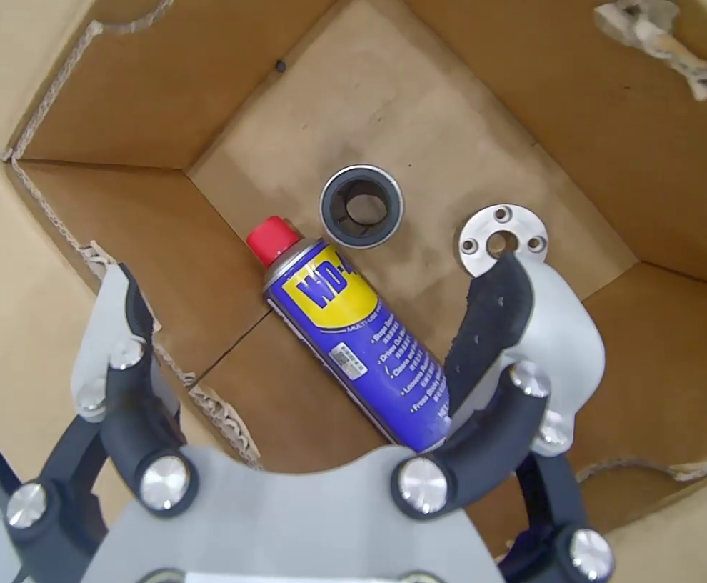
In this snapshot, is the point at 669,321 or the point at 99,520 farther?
the point at 669,321

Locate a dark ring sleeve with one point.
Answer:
(361, 213)

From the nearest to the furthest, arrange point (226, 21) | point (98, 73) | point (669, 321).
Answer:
point (98, 73) < point (226, 21) < point (669, 321)

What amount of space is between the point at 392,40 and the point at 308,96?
74mm

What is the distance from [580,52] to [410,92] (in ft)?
0.420

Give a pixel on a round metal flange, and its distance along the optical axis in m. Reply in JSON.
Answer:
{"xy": [503, 241], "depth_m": 0.252}

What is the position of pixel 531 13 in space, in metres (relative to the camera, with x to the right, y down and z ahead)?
(0.080, -0.121, 0.137)

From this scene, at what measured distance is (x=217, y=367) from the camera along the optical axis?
180 millimetres

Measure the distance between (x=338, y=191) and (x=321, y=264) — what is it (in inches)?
2.05

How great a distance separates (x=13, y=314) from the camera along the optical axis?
0.149 metres

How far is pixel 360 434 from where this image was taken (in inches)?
9.84

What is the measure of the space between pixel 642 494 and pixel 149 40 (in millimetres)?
303

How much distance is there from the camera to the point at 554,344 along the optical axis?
8.1 cm

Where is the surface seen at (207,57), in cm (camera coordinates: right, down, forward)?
(-8.9, -14.3, 18.1)

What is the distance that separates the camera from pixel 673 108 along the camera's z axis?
0.121 meters

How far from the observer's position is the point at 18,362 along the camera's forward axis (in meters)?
0.155

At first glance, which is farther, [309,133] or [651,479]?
[309,133]

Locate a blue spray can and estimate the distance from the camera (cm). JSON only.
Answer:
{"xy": [357, 341], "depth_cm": 23.5}

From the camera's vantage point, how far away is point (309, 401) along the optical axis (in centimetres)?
22.8

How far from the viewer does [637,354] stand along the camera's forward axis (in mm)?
200
